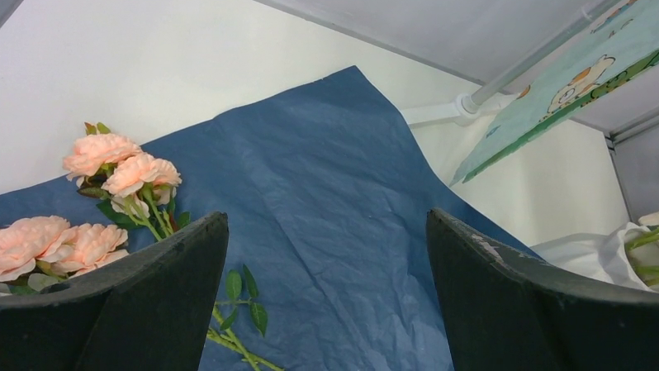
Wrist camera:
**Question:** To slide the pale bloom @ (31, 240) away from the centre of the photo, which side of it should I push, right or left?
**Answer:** Right.

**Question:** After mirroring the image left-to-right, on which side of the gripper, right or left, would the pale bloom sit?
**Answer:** Right.

